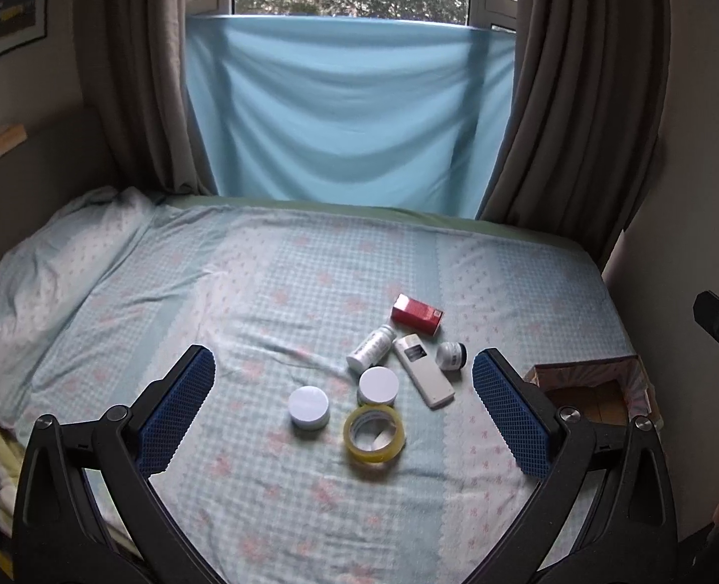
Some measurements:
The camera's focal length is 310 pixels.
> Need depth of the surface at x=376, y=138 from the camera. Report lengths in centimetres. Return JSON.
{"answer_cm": 100.9}
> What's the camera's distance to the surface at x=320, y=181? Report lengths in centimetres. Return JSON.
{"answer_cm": 115.6}
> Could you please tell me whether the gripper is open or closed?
It is open.
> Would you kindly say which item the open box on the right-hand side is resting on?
On the bed.
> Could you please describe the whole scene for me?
A gripper with two dark, blue-padded fingers is held over a bed with a pale patterned cover. A small group of objects lies near the middle, including a red box, white containers, a long white device and a roll of yellow tape. Behind the bed is a window partly covered by a light blue cloth, with dark curtains on either side.
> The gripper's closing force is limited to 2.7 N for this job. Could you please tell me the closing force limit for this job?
2.7 N
